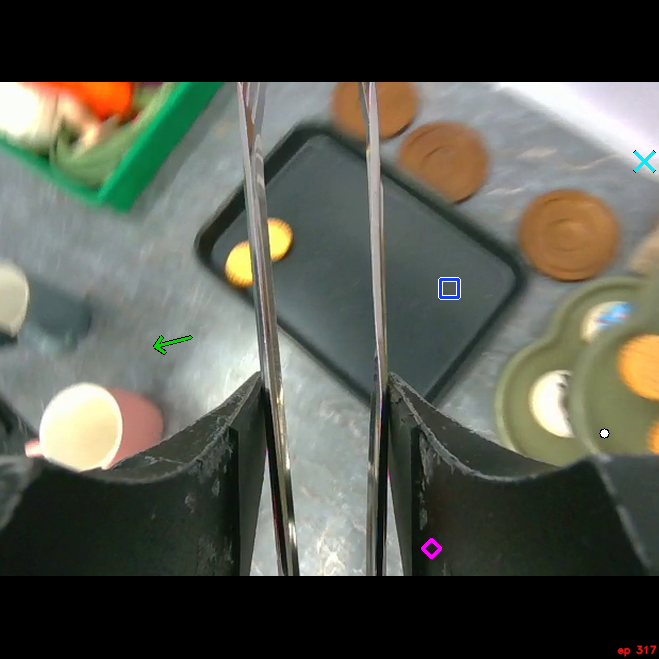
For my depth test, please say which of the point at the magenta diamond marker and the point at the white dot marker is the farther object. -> The point at the white dot marker
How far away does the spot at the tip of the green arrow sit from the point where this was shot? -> Approximately 50 cm
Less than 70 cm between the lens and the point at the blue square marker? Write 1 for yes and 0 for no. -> 1
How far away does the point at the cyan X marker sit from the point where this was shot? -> Approximately 49 cm
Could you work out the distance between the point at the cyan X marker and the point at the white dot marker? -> Approximately 38 cm
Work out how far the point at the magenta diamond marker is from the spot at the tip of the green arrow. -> Approximately 49 cm
